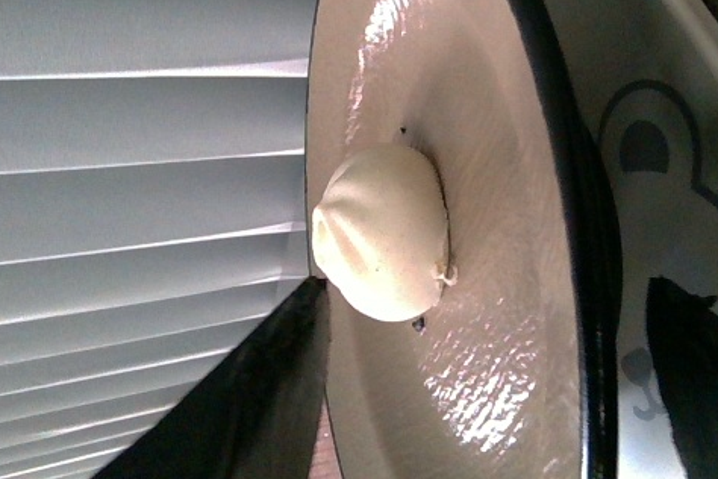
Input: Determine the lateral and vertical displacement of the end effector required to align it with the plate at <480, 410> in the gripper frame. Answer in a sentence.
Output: To line the gripper up with the plate at <480, 410> in its own frame, it should move 0.007 m right and 0.075 m down.
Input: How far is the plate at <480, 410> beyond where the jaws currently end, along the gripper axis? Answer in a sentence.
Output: Projected onto the approach axis, the distance from the fingertips to the plate at <480, 410> comes to 0.035 m.
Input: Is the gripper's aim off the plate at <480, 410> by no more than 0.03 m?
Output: no
